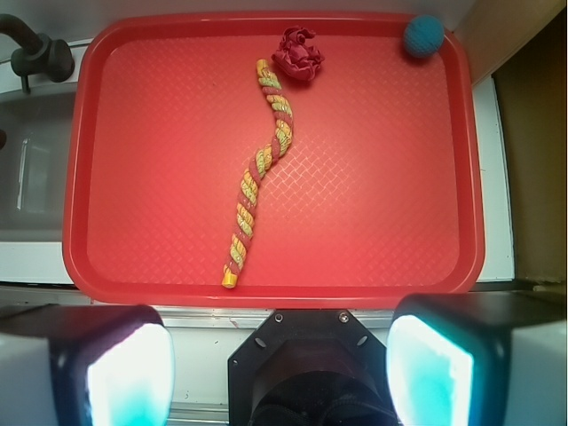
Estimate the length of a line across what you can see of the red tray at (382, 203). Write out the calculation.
Actual span ≈ 40.2 cm
Edges: (69, 160), (477, 160)
Apparent span = 477 - 69 = 408 px
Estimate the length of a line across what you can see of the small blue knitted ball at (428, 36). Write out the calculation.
Actual span ≈ 3.9 cm
Edges: (404, 36), (444, 36)
Apparent span = 444 - 404 = 40 px
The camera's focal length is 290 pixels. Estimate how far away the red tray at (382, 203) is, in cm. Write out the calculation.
Distance = focal length * actual span / apparent span = 290 * 40.2 / 408 = 28.6 cm
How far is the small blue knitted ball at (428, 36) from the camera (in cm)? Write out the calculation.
Distance = focal length * actual span / apparent span = 290 * 3.9 / 40 = 28.3 cm
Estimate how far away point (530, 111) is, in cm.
25.3
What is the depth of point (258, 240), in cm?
28.0
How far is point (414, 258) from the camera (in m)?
0.276
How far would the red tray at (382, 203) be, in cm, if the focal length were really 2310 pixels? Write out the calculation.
Distance = focal length * actual span / apparent span = 2310 * 40.2 / 408 = 227.6 cm
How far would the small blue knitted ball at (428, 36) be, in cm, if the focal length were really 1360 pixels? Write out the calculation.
Distance = focal length * actual span / apparent span = 1360 * 3.9 / 40 = 132.6 cm
